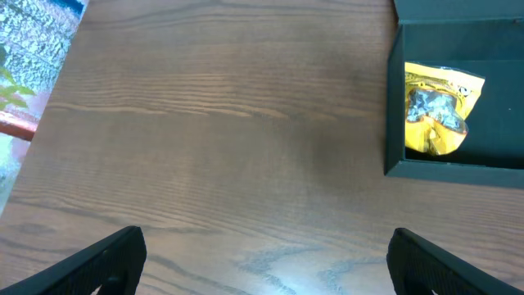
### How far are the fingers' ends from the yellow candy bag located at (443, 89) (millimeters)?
338 millimeters

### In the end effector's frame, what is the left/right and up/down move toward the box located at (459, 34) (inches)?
right 9.6 inches / up 2.2 inches

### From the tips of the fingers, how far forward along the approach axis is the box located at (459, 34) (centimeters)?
28.7 centimeters

